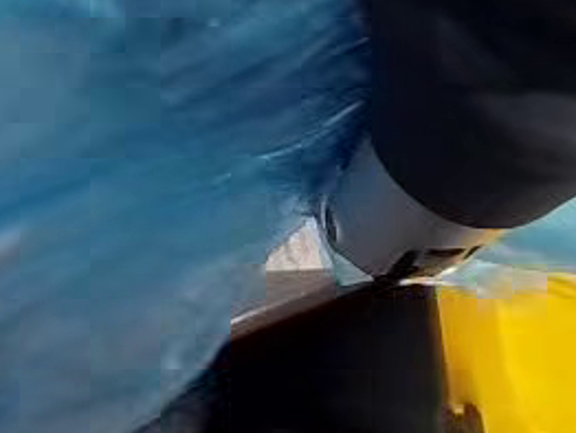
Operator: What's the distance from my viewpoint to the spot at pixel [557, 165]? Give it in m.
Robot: 0.077
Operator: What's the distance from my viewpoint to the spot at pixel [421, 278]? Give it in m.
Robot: 0.112
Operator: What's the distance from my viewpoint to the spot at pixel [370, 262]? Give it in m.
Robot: 0.110
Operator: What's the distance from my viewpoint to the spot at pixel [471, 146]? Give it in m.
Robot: 0.080
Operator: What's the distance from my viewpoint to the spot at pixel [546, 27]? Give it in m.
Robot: 0.062
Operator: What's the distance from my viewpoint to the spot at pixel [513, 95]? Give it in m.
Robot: 0.073
